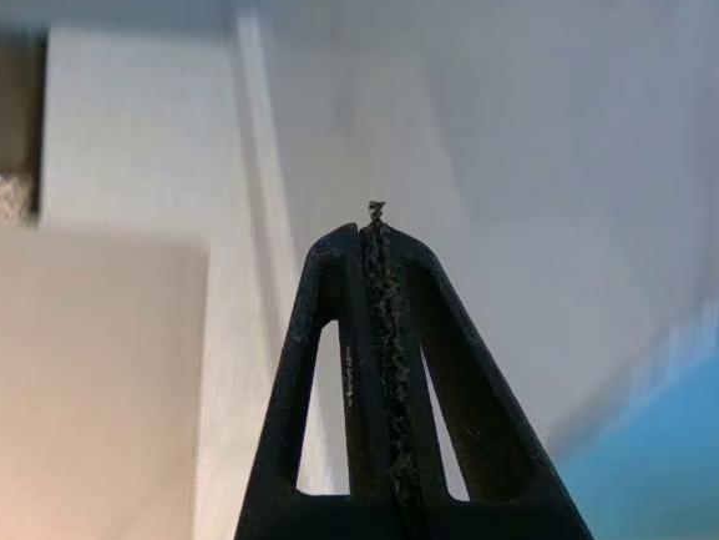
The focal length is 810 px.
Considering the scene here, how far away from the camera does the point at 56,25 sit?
685 millimetres

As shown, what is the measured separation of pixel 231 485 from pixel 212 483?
0.01 metres

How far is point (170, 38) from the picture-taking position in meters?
0.71

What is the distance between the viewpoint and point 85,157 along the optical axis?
61.7 cm

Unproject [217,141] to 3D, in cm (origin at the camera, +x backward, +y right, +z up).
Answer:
(-66.1, -11.8, 10.5)

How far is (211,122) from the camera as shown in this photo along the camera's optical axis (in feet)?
2.20

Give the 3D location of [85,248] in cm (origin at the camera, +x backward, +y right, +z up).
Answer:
(-57.2, -20.0, 1.5)

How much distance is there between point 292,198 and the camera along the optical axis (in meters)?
0.57

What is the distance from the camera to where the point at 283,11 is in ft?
1.98

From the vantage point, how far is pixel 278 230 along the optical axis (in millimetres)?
576

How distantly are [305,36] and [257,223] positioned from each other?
14.5cm

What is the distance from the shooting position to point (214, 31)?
73.0 cm

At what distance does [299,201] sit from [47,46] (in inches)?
11.47

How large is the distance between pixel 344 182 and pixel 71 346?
217 mm

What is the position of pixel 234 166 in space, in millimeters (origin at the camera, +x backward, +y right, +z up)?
(-652, -102, 83)

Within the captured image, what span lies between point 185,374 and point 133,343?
0.136 feet

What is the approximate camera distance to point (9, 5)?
0.68m

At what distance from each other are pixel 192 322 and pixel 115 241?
0.283 feet
